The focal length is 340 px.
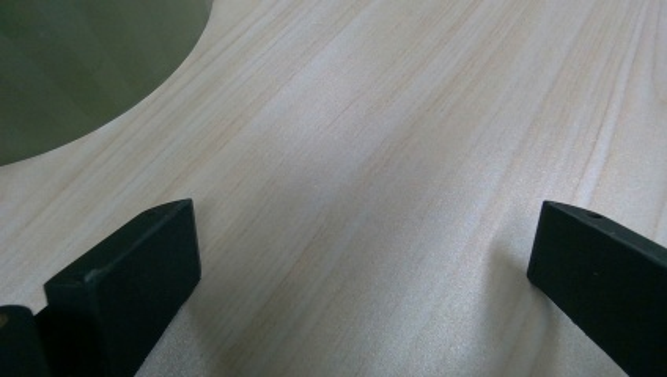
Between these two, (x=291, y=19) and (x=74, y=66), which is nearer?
(x=74, y=66)

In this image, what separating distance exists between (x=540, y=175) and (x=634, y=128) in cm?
4.4

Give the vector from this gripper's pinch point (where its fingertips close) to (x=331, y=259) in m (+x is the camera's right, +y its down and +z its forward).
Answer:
(-0.010, 0.013, -0.014)

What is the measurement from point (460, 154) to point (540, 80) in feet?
0.163

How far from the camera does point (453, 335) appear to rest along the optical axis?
0.296ft

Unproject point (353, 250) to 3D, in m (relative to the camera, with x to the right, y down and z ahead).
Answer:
(0.006, 0.018, 0.100)

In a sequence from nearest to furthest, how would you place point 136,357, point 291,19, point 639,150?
1. point 136,357
2. point 639,150
3. point 291,19

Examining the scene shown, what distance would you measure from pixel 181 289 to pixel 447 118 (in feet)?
0.328

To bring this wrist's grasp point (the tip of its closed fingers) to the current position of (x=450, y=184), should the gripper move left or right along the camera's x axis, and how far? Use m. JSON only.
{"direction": "right", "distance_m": 0.028}

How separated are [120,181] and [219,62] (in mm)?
59

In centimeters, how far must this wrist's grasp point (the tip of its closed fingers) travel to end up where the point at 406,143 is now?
2.8

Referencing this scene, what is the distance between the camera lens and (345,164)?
11.4 centimetres

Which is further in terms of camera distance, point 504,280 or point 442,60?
point 442,60

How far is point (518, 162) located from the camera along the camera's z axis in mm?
114

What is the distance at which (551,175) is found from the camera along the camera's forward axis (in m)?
0.112

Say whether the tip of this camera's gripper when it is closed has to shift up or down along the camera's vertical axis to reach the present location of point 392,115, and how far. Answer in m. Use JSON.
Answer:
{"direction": "up", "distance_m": 0.034}

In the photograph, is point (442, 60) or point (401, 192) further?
point (442, 60)

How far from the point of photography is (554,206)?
7.9 centimetres

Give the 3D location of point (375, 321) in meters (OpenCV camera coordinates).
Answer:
(0.011, 0.036, 0.092)

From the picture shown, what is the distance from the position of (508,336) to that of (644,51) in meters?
0.133

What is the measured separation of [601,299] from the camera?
6.8 cm

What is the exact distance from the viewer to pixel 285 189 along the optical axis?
10.9 centimetres

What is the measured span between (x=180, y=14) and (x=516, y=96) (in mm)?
128

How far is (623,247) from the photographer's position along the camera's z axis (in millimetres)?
63

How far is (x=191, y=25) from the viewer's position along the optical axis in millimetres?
132

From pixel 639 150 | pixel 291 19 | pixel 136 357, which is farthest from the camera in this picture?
pixel 291 19

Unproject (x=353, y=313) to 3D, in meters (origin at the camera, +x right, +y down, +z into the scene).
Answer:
(0.005, 0.034, 0.093)
